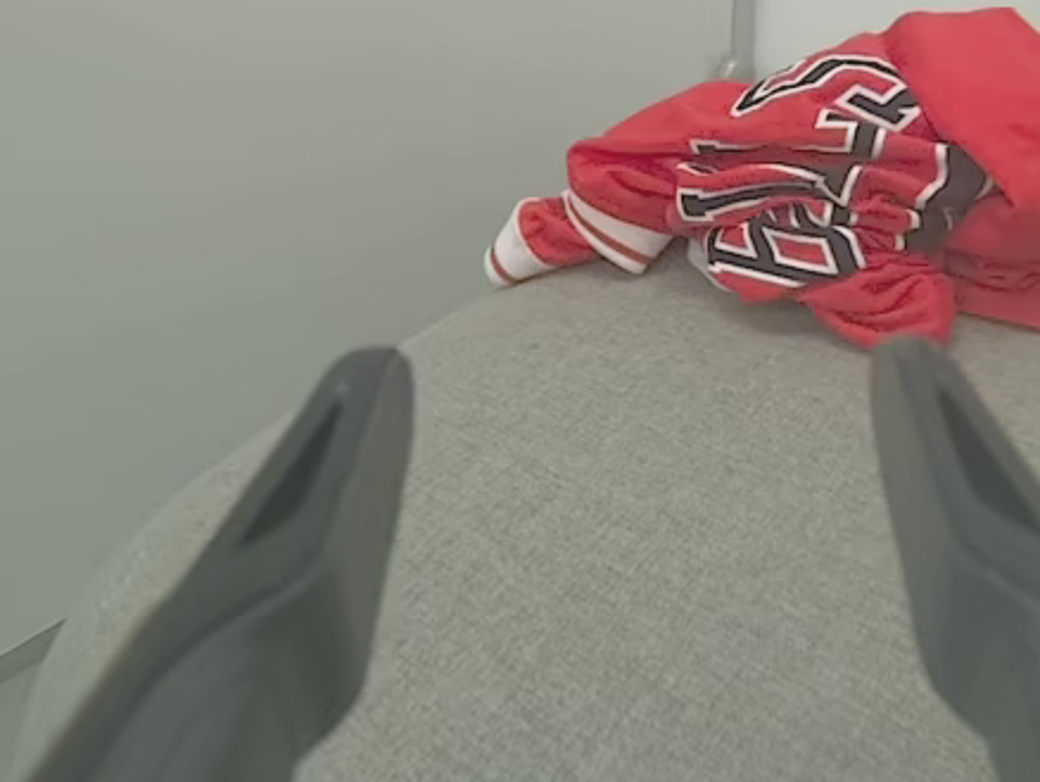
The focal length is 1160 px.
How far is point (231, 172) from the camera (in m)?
0.61
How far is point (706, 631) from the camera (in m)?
0.28
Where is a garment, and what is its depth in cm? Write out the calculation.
Position in the image: (905, 184)
Edges: (835, 49), (854, 341)
Size in the image = √((854 − 835)² + (341 − 49)²) = 293 px
Physical size ≈ 9.5 cm
Distance from the camera = focal length × physical size / size in the image = 1160 × 9.5 / 293 = 37.6 cm
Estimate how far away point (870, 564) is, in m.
0.29
